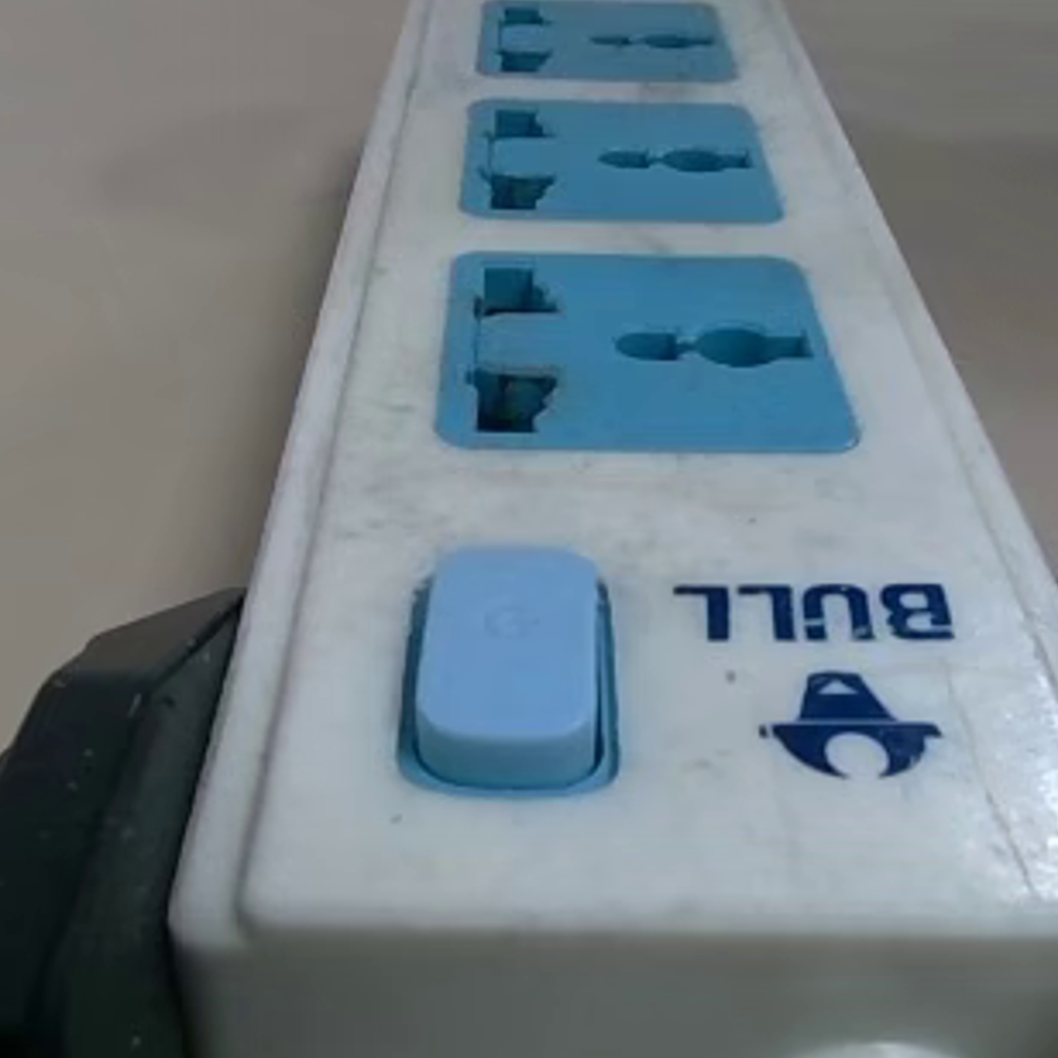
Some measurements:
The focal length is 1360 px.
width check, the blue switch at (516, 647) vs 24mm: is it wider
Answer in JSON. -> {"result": false}
